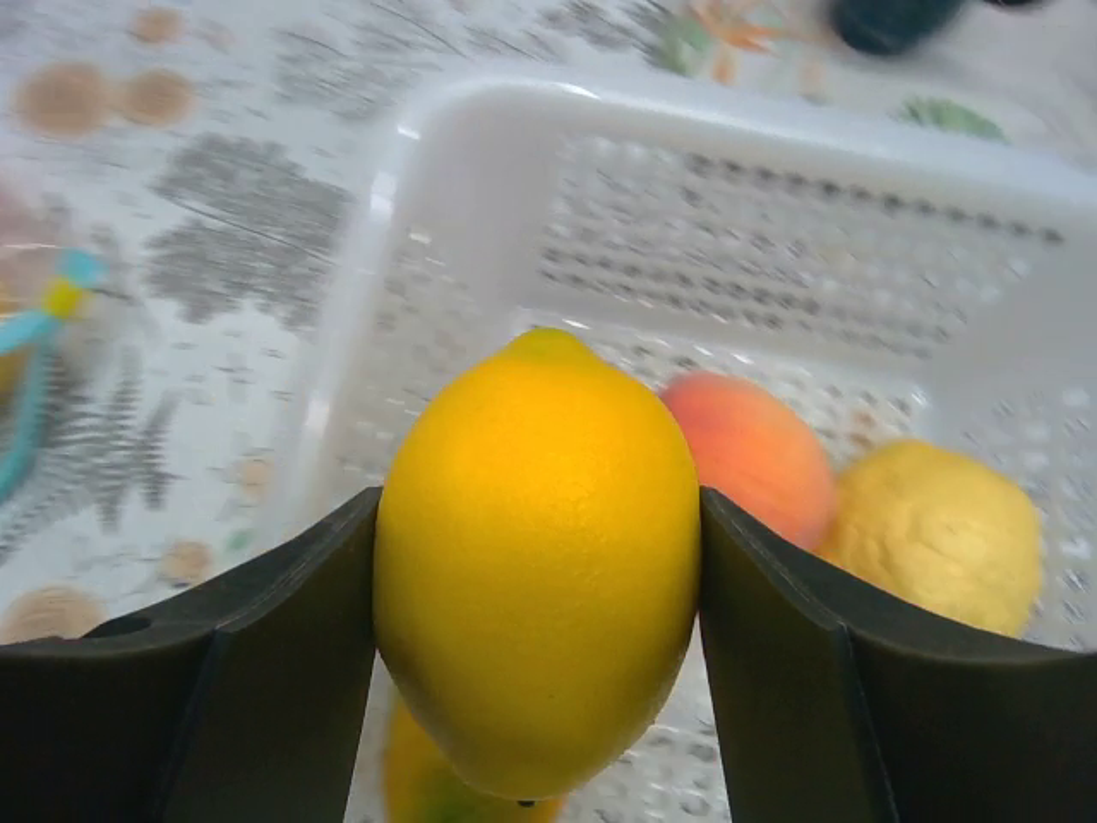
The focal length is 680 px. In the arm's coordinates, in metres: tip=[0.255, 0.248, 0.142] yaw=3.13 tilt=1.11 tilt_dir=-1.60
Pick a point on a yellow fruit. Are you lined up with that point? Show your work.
Yellow fruit: at (539, 544)
Where the gripper would land if lowered straight down: (542, 505)
Offset right in the picture ≈ -0.001 m
Offset up in the picture ≈ -0.011 m
Picture right, in the arm's axes = (cos(yaw), sin(yaw)) = (cos(3.13), sin(3.13)) = (-1.000, 0.012)
Picture up, in the arm's axes = (-sin(yaw), cos(yaw)) = (-0.012, -1.000)
Move = offset right × picture right + offset up × picture up = -0.001 × (-1.000, 0.012) + (-0.011) × (-0.012, -1.000) = (0.001, 0.011) m
Target = tip + move = (0.255, 0.248) + (0.001, 0.011) = (0.256, 0.259) m
Length of the move = √(0.001² + 0.011²) = 0.011 m
Lined up (within 0.02 m)? 0.011 < 0.02, so yes
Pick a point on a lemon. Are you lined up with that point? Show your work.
Lemon: at (439, 792)
Where the gripper would land if lowered straight down: (542, 505)
Offset right in the picture ≈ -0.032 m
Offset up in the picture ≈ -0.084 m
Picture right, in the arm's axes = (cos(yaw), sin(yaw)) = (cos(3.13), sin(3.13)) = (-1.000, 0.012)
Picture up, in the arm's axes = (-sin(yaw), cos(yaw)) = (-0.012, -1.000)
Move = offset right × picture right + offset up × picture up = -0.032 × (-1.000, 0.012) + (-0.084) × (-0.012, -1.000) = (0.033, 0.084) m
Target = tip + move = (0.255, 0.248) + (0.033, 0.084) = (0.288, 0.332) m
Length of the move = √(0.033² + 0.084²) = 0.090 m
Lined up (within 0.02 m)? 0.090 ≥ 0.02, so no
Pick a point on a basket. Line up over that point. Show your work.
Basket: at (888, 273)
Where the gripper would land if lowered straight down: (542, 505)
Offset right in the picture ≈ 0.122 m
Offset up in the picture ≈ 0.087 m
Picture right, in the arm's axes = (cos(yaw), sin(yaw)) = (cos(3.13), sin(3.13)) = (-1.000, 0.012)
Picture up, in the arm's axes = (-sin(yaw), cos(yaw)) = (-0.012, -1.000)
Move = offset right × picture right + offset up × picture up = 0.122 × (-1.000, 0.012) + 0.087 × (-0.012, -1.000) = (-0.123, -0.086) m
Target = tip + move = (0.255, 0.248) + (-0.123, -0.086) = (0.132, 0.162) m
Length of the move = √((-0.123)² + (-0.086)²) = 0.150 m
Lined up before moving (within 0.02 m)? 0.150 ≥ 0.02, so no
